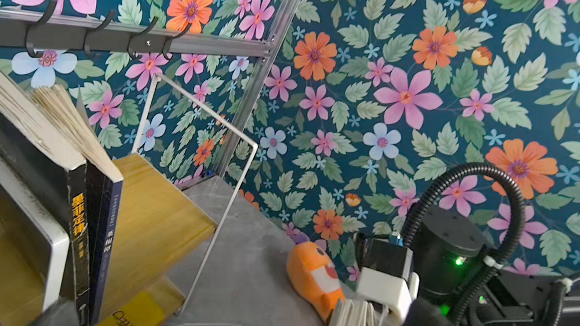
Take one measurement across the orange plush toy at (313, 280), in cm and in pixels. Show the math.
Real span ≈ 9.7 cm
Edges: (299, 294), (332, 263)
Apparent span = √((332 − 299)² + (294 − 263)²) = 45 px
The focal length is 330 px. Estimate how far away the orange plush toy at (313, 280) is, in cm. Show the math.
Depth = focal length × real span / apparent span = 330 × 9.7 / 45 = 71.1 cm
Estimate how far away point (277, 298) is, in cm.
74.3
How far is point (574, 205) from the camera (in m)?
0.665
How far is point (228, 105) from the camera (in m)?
0.962
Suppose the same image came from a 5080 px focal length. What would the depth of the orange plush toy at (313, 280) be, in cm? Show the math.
Depth = focal length × real span / apparent span = 5080 × 9.7 / 45 = 1095.0 cm
